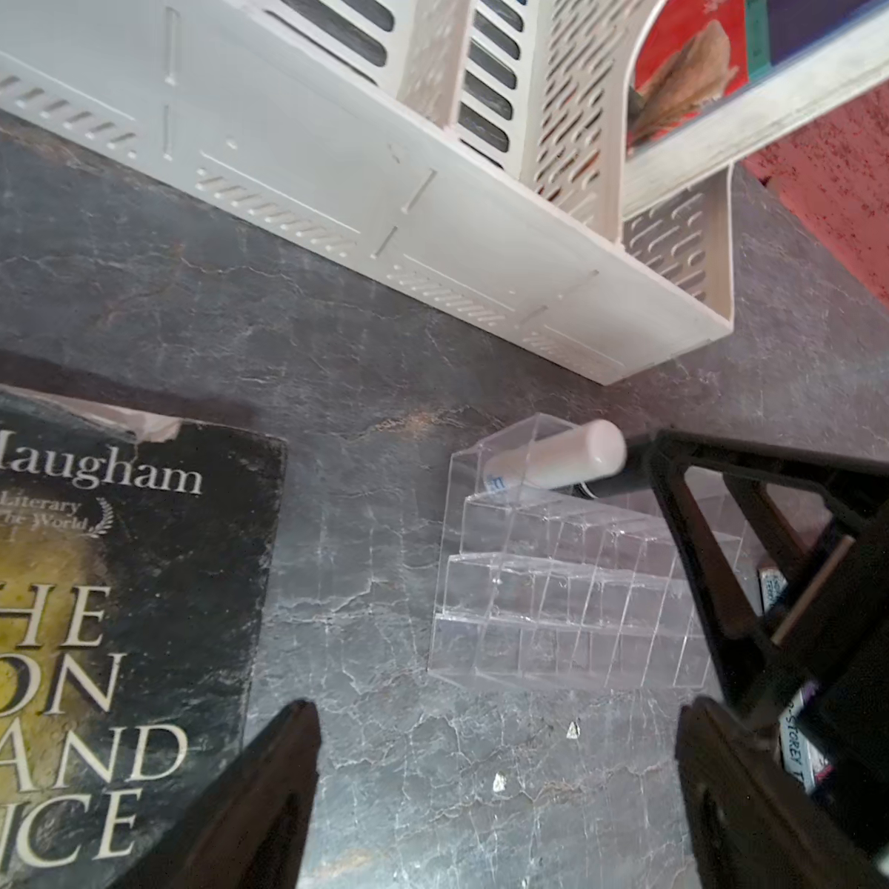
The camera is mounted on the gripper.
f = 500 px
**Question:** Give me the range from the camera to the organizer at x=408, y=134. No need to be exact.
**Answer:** 162 mm

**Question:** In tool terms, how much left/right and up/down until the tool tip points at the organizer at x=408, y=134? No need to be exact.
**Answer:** 29 mm left, then 98 mm up

